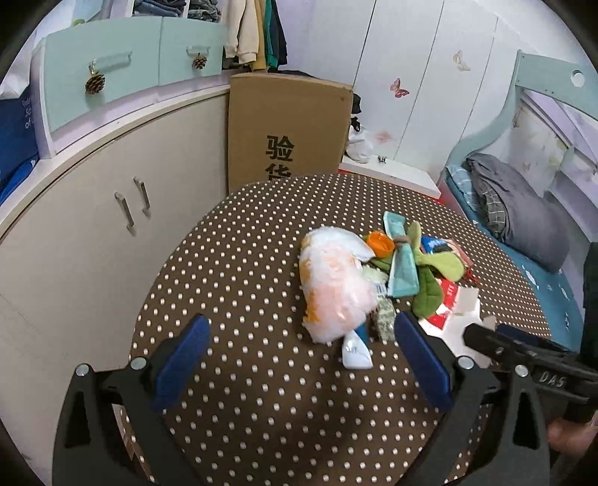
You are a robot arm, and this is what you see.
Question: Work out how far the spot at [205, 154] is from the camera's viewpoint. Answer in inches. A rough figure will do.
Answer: 28 in

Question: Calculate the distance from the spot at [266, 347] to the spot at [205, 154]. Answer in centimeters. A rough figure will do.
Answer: 75 cm

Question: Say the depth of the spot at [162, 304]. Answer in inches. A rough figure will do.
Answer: 7 in

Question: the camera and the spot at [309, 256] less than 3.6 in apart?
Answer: No

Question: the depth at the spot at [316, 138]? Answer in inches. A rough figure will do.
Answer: 30 in

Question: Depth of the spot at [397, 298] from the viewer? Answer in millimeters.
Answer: 212 mm

